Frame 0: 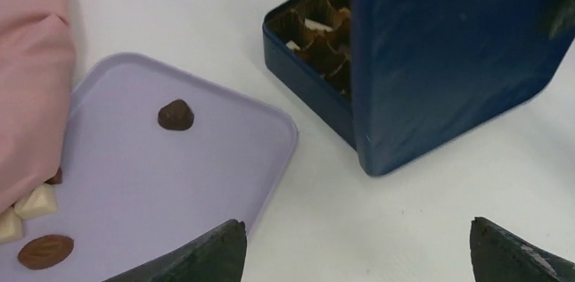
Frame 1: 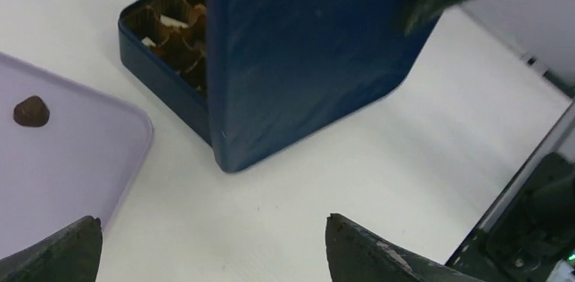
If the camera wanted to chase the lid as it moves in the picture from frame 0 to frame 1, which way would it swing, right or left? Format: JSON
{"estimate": "left"}
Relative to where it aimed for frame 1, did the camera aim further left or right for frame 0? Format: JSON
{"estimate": "left"}
